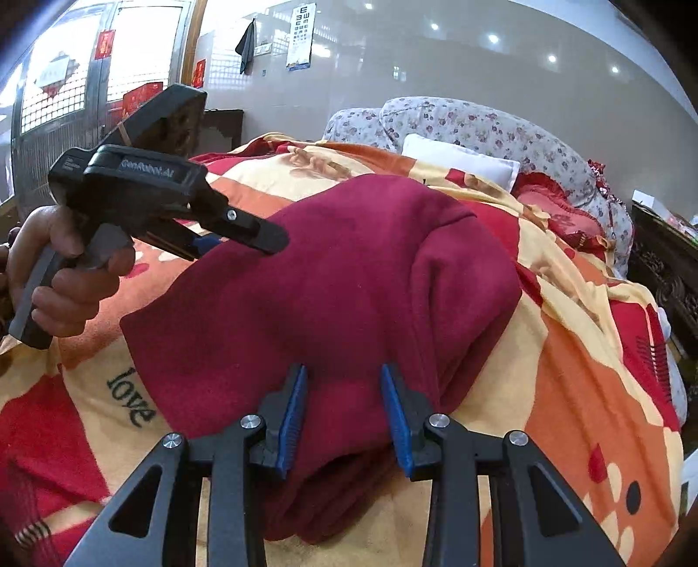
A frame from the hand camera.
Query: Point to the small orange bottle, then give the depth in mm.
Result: not in view
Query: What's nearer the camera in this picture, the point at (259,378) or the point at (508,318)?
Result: point at (259,378)
